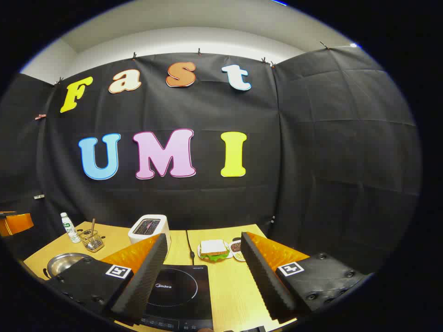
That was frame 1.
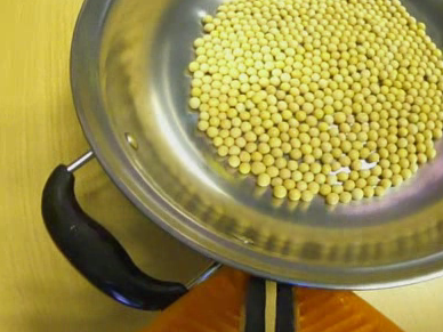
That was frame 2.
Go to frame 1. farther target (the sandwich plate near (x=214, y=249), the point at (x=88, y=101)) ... The point at (x=88, y=101)
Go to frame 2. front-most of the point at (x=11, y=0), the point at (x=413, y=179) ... The point at (x=413, y=179)
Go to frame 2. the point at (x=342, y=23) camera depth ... 20 centimetres
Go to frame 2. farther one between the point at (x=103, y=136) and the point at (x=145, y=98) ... The point at (x=145, y=98)
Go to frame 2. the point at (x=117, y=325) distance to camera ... 19 centimetres
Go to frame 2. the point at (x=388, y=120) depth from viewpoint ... 19 centimetres
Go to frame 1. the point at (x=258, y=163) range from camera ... 96 centimetres
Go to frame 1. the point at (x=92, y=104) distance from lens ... 63 centimetres
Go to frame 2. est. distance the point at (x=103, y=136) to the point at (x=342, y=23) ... 17 centimetres
